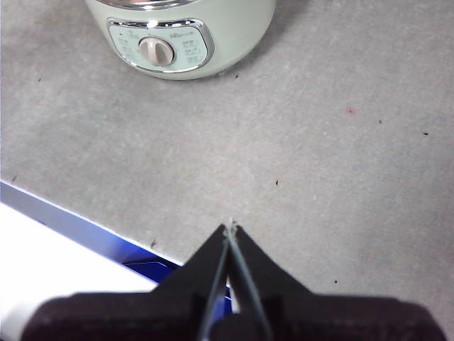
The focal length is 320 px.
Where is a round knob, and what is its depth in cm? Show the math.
Location: (157, 50)
Edges: (148, 61), (164, 41)
Apparent size = √((164 - 148)² + (61 - 41)²) = 26 px
True size ≈ 3.0 cm
Distance = focal length · true size / apparent size = 320 · 3.0 / 26 = 36.9 cm
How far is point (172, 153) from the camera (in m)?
0.413
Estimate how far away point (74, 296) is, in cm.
5.5
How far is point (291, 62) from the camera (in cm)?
43.9
